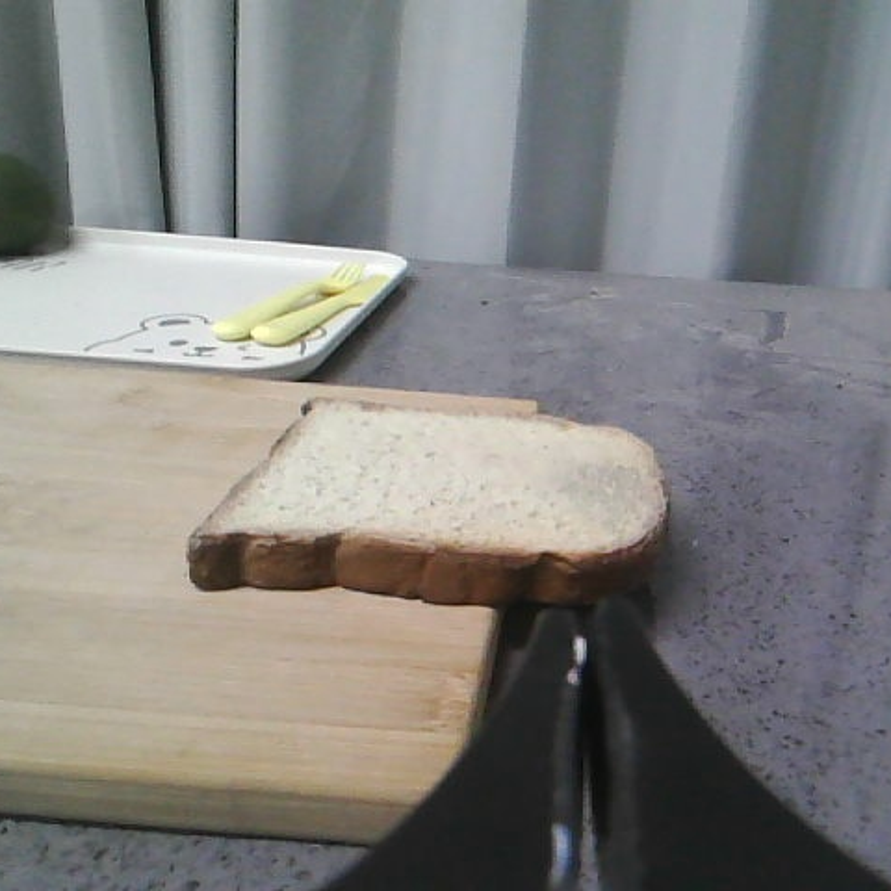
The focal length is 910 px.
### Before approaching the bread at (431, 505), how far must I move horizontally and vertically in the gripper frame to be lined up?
Left 5.0 cm; down 5.4 cm.

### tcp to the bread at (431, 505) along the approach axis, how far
Around 16.3 cm.

